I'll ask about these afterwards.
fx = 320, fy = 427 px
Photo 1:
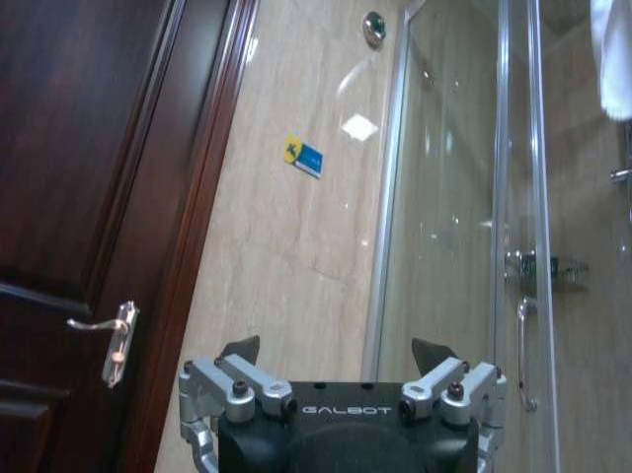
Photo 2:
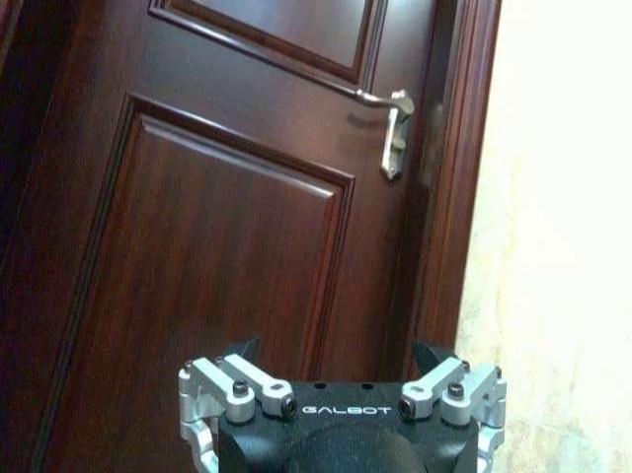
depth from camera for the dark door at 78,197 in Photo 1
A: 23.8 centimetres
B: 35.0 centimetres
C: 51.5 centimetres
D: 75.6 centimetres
D
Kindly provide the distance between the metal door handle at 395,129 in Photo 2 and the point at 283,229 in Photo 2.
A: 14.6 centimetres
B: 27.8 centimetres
B
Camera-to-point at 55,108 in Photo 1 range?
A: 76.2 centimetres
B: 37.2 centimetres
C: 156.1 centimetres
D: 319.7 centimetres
A
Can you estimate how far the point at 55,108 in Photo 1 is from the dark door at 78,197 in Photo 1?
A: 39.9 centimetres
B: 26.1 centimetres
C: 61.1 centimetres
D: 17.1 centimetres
D
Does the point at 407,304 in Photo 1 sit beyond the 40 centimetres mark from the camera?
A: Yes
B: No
A
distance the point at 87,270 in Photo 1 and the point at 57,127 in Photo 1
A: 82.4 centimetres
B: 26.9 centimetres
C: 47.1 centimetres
B
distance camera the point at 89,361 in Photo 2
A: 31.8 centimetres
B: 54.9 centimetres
B
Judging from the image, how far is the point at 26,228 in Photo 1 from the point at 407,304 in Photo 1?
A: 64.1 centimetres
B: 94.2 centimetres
B
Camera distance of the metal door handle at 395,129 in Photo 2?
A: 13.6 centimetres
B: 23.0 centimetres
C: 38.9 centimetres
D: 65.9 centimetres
D
